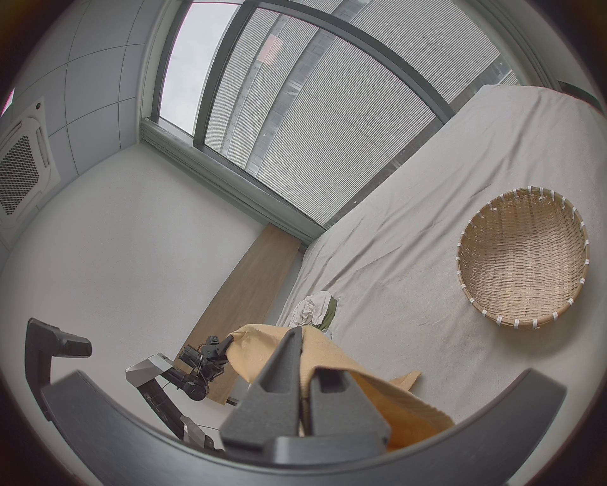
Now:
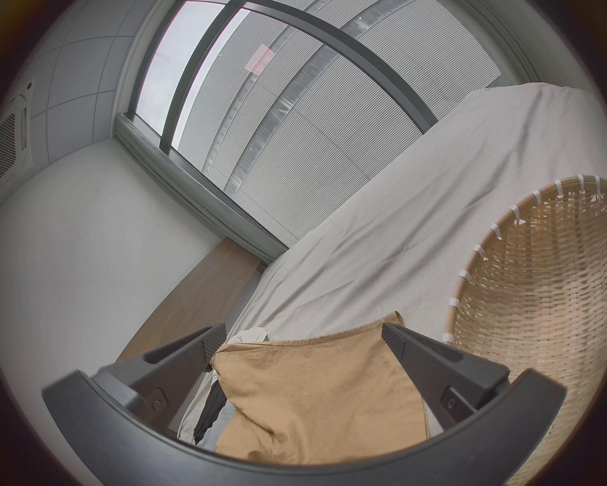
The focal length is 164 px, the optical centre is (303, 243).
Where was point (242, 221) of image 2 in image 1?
[284, 207]
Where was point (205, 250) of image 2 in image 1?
[252, 236]
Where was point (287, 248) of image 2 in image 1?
[324, 227]
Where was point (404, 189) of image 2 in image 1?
[430, 178]
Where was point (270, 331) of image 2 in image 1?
[334, 292]
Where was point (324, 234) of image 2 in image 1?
[365, 214]
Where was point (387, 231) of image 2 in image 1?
[420, 211]
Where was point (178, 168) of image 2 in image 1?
[218, 164]
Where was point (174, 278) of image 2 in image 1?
[230, 263]
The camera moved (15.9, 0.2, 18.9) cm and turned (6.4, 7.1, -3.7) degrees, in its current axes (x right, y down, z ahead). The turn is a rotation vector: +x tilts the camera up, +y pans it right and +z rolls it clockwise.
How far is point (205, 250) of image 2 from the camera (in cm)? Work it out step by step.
Match in image 1: (252, 236)
Lens distortion: too large to triangulate
Estimated depth ≈ 127.7 cm
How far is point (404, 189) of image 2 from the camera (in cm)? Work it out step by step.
Match in image 1: (430, 178)
Lens distortion: too large to triangulate
Estimated depth ≈ 47.5 cm
